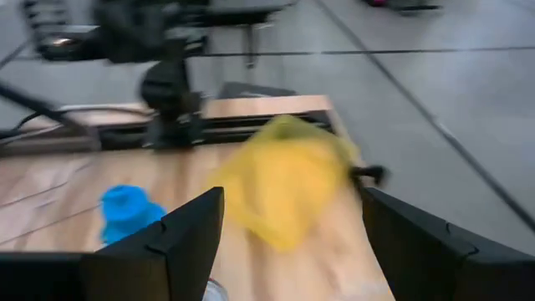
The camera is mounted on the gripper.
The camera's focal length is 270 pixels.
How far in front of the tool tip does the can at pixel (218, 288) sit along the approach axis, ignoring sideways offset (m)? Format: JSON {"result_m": 0.192}
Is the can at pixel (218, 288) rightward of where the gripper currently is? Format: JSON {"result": false}
